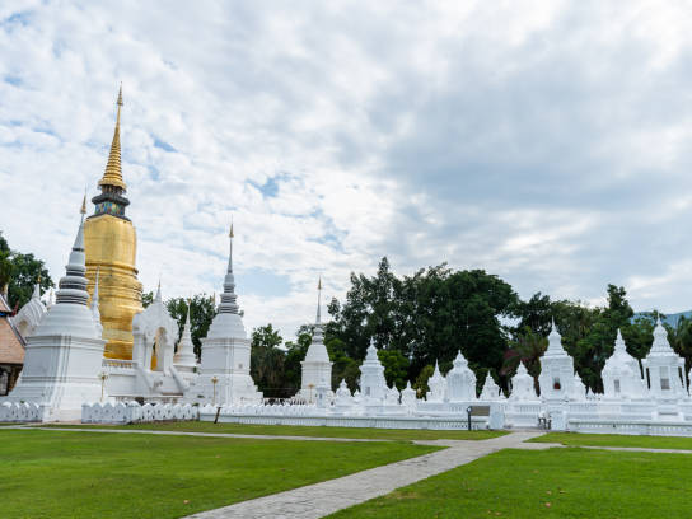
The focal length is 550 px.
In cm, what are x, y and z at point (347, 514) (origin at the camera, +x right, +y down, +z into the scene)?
(3, 347, 753)

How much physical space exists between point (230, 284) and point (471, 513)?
38.1m

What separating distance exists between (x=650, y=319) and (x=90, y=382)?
158ft

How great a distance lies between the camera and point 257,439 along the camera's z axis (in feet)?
64.0

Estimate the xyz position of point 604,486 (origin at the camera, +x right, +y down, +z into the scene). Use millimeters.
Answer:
(4466, 3919, 9436)

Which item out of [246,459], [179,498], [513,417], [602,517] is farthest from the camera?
[513,417]

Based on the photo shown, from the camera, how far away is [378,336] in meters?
67.4

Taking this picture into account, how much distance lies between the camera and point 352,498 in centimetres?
872

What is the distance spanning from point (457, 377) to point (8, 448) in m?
26.0

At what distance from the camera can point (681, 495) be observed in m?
8.61

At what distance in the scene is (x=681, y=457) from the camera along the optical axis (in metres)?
13.4

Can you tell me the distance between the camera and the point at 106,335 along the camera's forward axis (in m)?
43.1

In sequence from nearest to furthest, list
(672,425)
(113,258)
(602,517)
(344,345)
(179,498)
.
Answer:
(602,517) → (179,498) → (672,425) → (113,258) → (344,345)

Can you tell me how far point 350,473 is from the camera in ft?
36.8

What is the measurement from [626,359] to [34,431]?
32.7 metres

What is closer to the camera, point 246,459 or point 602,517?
point 602,517

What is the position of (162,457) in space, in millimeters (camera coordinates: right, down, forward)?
(-4685, 5053, 14229)

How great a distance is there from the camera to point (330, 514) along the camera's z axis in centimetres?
757

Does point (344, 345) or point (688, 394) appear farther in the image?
point (344, 345)

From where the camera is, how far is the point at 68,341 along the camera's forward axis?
31.5 m

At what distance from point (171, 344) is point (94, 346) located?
11101 mm

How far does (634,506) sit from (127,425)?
23.9m
